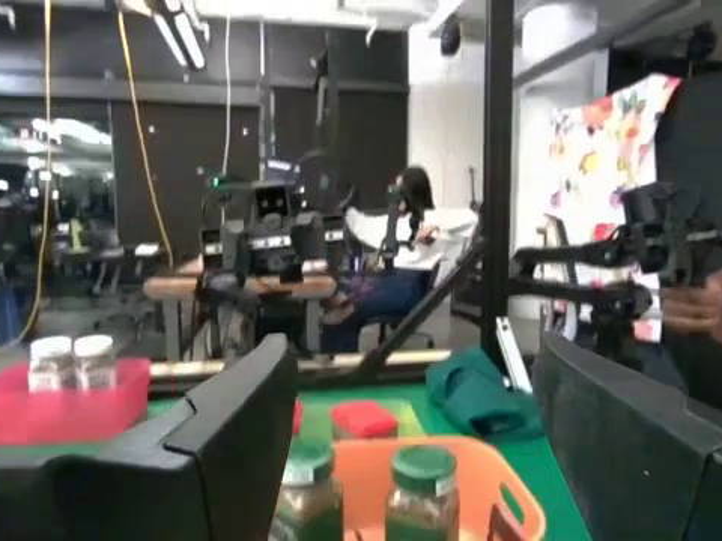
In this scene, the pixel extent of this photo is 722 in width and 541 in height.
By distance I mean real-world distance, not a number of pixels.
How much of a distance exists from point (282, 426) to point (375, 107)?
3.976 metres

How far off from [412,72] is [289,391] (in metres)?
4.185

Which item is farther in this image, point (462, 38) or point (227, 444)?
point (462, 38)

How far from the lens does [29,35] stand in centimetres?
353.7

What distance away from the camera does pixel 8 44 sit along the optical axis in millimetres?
3520

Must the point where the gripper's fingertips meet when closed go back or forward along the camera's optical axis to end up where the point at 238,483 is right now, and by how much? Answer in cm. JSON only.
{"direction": "back", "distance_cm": 3.9}

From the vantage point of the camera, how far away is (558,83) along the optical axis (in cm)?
358.0

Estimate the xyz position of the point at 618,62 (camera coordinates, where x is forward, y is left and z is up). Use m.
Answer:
(3.743, -2.009, 1.623)

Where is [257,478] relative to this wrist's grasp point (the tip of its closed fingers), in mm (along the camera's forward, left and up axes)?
(-31, 28, -13)

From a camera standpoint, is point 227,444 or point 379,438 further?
point 379,438

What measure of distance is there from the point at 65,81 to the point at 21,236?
4.016 feet

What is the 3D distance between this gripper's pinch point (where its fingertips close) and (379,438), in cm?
35.8

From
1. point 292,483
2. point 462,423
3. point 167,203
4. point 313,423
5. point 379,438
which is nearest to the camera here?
point 292,483

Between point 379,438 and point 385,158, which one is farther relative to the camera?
point 385,158

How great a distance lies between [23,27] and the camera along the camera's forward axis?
11.564 feet

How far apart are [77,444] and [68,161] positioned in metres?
3.737

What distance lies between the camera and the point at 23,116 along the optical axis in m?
3.621

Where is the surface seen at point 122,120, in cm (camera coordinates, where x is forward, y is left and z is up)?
(357.5, 174.4, 109.5)

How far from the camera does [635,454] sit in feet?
0.226

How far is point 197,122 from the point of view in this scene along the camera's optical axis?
11.880 feet

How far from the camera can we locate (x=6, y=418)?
627 millimetres

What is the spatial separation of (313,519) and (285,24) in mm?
3931

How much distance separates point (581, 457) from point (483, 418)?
0.606 meters

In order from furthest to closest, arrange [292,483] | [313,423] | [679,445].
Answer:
1. [313,423]
2. [292,483]
3. [679,445]

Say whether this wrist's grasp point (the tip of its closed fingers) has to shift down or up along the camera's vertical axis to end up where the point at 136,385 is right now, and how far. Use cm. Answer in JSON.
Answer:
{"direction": "down", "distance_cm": 14.2}

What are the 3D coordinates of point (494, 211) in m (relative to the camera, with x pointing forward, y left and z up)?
(0.818, -0.224, 0.100)

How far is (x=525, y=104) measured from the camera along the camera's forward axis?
365.3cm
